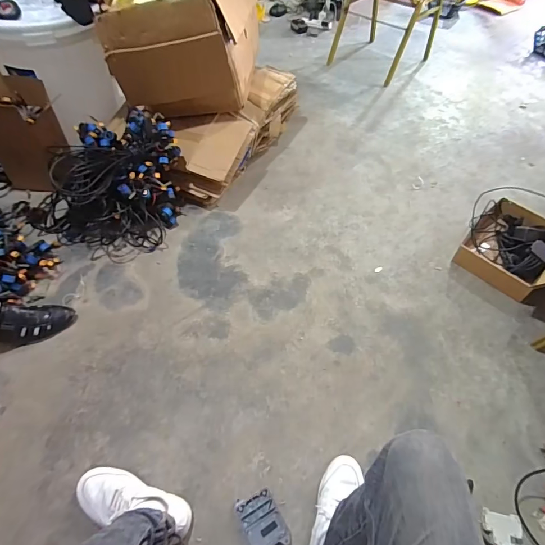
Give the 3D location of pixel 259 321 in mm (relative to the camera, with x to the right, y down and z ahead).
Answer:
(-37, 144, 1131)

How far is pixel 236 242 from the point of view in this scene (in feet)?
4.34

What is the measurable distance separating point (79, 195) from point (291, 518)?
45.08 inches

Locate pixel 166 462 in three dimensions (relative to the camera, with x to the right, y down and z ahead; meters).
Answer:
(-0.247, 0.445, 0.908)

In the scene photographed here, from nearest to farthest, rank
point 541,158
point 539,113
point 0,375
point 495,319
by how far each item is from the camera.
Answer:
point 0,375 < point 495,319 < point 541,158 < point 539,113

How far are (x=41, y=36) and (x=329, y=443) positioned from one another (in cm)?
148.2

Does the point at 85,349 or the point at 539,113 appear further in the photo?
the point at 539,113

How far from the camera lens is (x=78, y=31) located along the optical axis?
1.25m

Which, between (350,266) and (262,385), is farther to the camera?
(350,266)

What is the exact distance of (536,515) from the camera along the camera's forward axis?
2.773 feet

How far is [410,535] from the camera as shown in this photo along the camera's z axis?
1.481 ft

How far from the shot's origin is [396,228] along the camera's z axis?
1384mm

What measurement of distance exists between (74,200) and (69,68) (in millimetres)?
479

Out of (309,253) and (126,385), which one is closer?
(126,385)

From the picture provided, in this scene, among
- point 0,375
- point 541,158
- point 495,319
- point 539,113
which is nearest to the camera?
point 0,375

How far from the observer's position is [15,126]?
4.475 feet

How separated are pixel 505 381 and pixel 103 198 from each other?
132.3 cm

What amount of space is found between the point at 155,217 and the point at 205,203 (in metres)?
0.18

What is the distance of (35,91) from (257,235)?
36.31 inches

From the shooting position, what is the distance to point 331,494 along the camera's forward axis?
81.3 cm

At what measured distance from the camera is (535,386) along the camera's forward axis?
103.5 centimetres

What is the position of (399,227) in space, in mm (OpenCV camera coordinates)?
(478, -168, 1387)

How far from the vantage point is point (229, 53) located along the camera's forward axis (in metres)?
1.21
